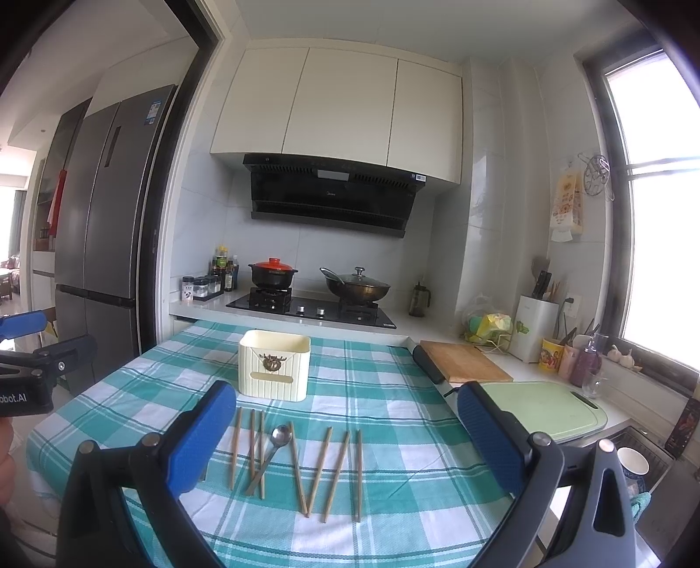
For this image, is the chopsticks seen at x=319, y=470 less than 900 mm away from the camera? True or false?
true
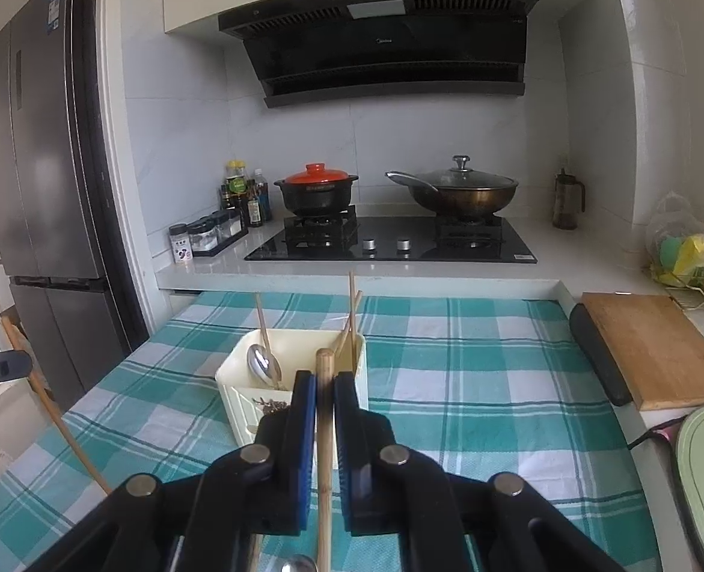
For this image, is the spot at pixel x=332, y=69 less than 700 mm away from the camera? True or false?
false
